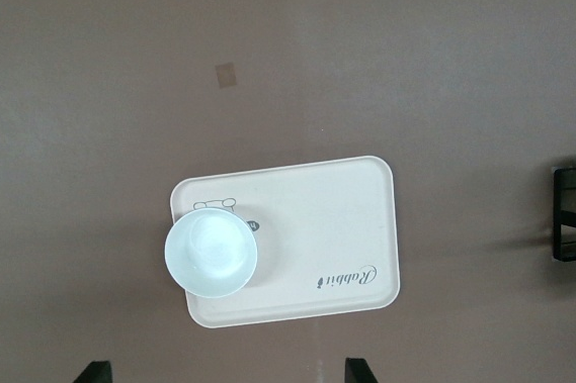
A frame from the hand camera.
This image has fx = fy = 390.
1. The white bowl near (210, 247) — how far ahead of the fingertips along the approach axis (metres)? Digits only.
0.376
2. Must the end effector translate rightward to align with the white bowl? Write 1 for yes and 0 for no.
0
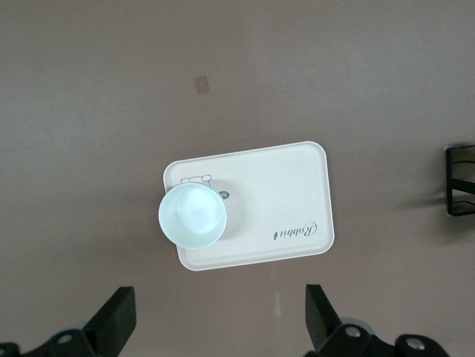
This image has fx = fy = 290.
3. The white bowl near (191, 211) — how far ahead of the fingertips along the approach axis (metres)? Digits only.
0.372
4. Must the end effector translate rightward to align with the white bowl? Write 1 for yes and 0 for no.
0
